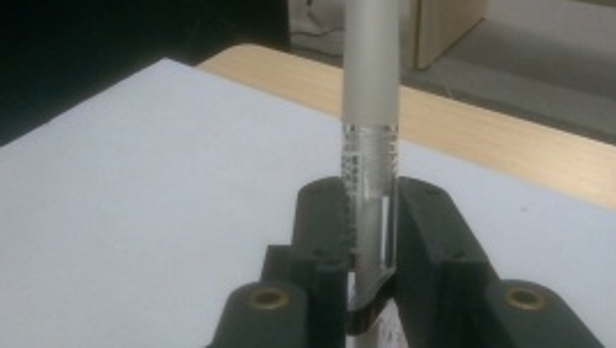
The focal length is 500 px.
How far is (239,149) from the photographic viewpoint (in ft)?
1.17

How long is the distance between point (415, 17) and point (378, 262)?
1708mm

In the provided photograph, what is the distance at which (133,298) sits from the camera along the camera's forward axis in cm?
26.0

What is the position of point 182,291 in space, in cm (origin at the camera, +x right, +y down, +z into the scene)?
(-6.6, 6.2, 26.1)

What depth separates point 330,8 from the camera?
2.25 metres

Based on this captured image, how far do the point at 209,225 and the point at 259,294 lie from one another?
0.24m

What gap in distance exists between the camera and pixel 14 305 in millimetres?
263

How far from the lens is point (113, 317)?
0.25m

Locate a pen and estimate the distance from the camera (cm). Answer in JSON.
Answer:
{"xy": [372, 127], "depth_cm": 8.4}

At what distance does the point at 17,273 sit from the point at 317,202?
0.26 meters

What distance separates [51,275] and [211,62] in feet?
0.95

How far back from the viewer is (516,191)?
0.30 meters

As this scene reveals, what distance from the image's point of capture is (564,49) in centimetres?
186.9

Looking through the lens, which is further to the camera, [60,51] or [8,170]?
[60,51]

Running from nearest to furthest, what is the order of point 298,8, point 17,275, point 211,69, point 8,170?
point 17,275
point 8,170
point 211,69
point 298,8

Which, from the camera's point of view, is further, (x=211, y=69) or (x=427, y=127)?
(x=211, y=69)

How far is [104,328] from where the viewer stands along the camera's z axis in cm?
24.8

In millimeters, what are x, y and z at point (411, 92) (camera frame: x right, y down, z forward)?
(91, -72, 439)
